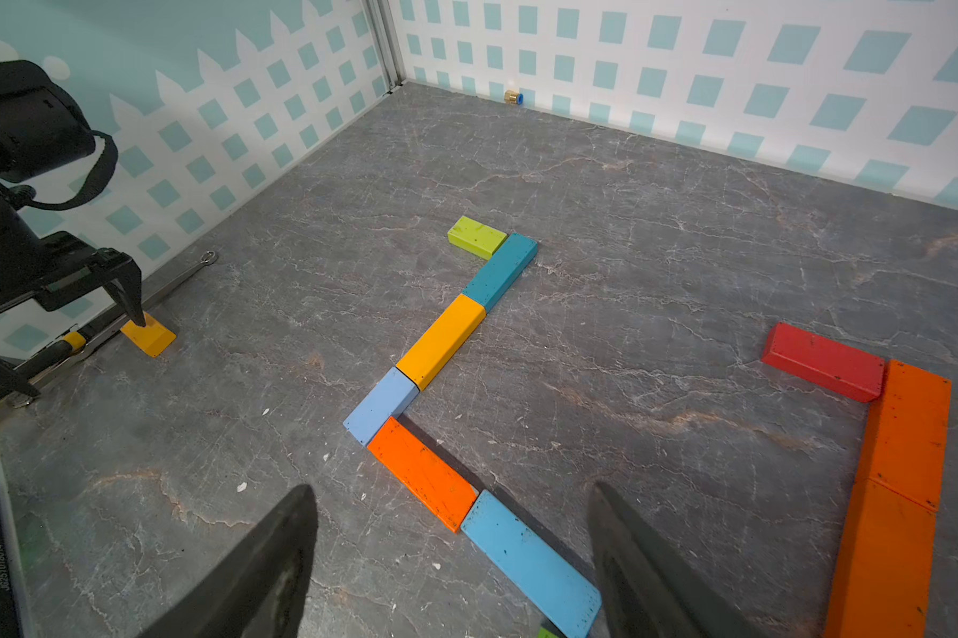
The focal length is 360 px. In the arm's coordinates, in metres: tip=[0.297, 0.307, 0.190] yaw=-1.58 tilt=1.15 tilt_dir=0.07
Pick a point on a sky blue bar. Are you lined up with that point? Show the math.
Sky blue bar: at (565, 597)
Where the gripper would land if it went straight down: (501, 577)
Offset right in the picture ≈ 0.037 m
Offset up in the picture ≈ -0.011 m
Picture right, in the arm's axes = (cos(yaw), sin(yaw)) = (cos(-1.58), sin(-1.58)) = (-0.009, -1.000)
Picture up, in the arm's axes = (-sin(yaw), cos(yaw)) = (1.000, -0.009)
Move = offset right × picture right + offset up × picture up = 0.037 × (-0.009, -1.000) + (-0.011) × (1.000, -0.009) = (-0.011, -0.037) m
Goal = tip + move = (0.297, 0.307) + (-0.011, -0.037) = (0.286, 0.270) m
Length of the move = √((-0.011)² + (-0.037)²) = 0.039 m
Lined up (within 0.02 m)? 0.039 ≥ 0.02, so no
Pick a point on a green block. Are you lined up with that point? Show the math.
Green block: at (469, 235)
Where the gripper would land if it went straight down: (501, 577)
Offset right in the picture ≈ -0.010 m
Offset up in the picture ≈ 0.280 m
Picture right, in the arm's axes = (cos(yaw), sin(yaw)) = (cos(-1.58), sin(-1.58)) = (-0.009, -1.000)
Picture up, in the arm's axes = (-sin(yaw), cos(yaw)) = (1.000, -0.009)
Move = offset right × picture right + offset up × picture up = -0.010 × (-0.009, -1.000) + 0.280 × (1.000, -0.009) = (0.280, 0.007) m
Goal = tip + move = (0.297, 0.307) + (0.280, 0.007) = (0.577, 0.314) m
Length of the move = √(0.280² + 0.007²) = 0.280 m
Lined up (within 0.02 m)? 0.280 ≥ 0.02, so no
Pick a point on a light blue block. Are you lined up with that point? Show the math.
Light blue block: at (395, 391)
Where the gripper would land if it went straight down: (501, 577)
Offset right in the picture ≈ -0.078 m
Offset up in the picture ≈ 0.118 m
Picture right, in the arm's axes = (cos(yaw), sin(yaw)) = (cos(-1.58), sin(-1.58)) = (-0.009, -1.000)
Picture up, in the arm's axes = (-sin(yaw), cos(yaw)) = (1.000, -0.009)
Move = offset right × picture right + offset up × picture up = -0.078 × (-0.009, -1.000) + 0.118 × (1.000, -0.009) = (0.119, 0.077) m
Goal = tip + move = (0.297, 0.307) + (0.119, 0.077) = (0.416, 0.384) m
Length of the move = √(0.119² + 0.077²) = 0.142 m
Lined up (within 0.02 m)? 0.142 ≥ 0.02, so no
